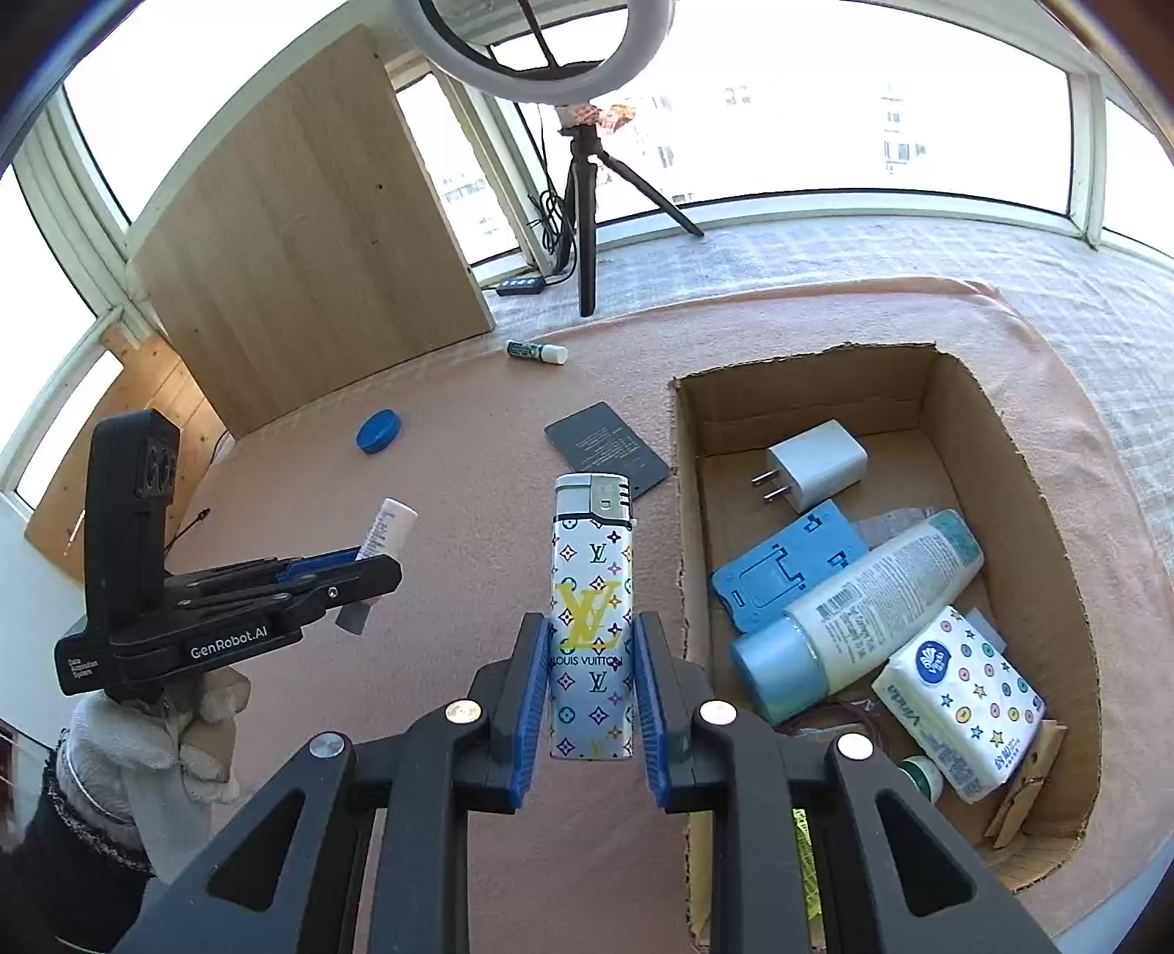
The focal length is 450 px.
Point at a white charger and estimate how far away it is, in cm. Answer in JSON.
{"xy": [815, 461], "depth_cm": 21.3}
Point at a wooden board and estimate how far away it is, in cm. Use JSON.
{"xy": [308, 243], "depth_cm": 38.4}
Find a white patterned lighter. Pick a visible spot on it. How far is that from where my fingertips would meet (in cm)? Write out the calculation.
Where the fingertips would meet: pixel (593, 634), depth ≈ 12.9 cm
White patterned lighter: pixel (593, 587), depth ≈ 12.0 cm
Ahead = object depth − fingertip depth = 12.0 − 12.9 = -0.9 cm
Right of the fingertips ≈ 0.0 cm
Down from the fingertips ≈ -1.6 cm
Straight-line distance = √(ahead² + right² + down²) = √((-0.9)² + 0.0² + (-1.6)²) = 1.8 cm
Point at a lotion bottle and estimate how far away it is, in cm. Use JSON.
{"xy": [866, 609], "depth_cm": 16.3}
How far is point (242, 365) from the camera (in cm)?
50.9
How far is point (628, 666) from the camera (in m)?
0.112
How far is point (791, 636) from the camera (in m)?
0.169
